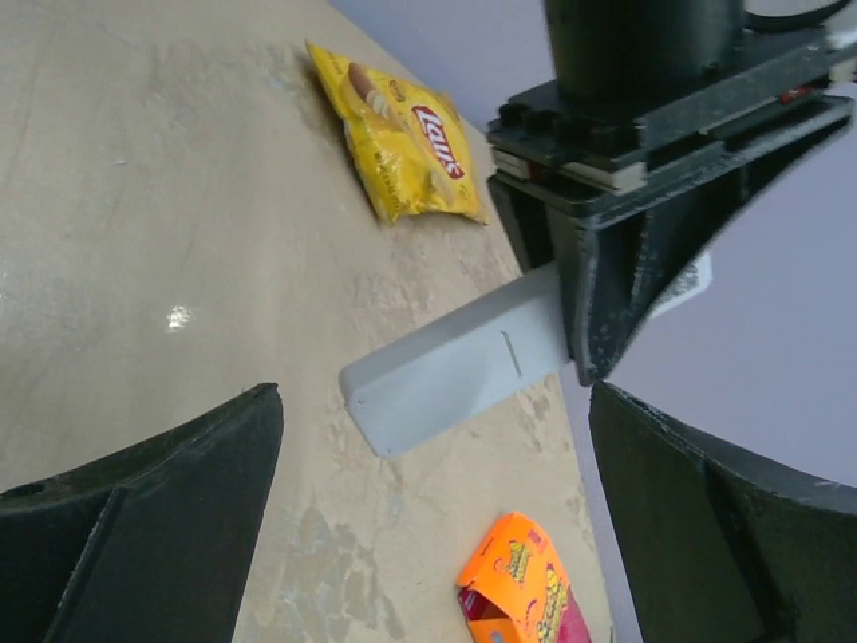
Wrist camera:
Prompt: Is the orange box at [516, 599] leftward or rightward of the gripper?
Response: right

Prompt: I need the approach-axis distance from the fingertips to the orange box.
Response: approx. 0.6 inches

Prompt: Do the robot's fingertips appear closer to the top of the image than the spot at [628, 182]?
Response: no

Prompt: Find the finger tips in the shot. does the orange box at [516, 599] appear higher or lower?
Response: lower

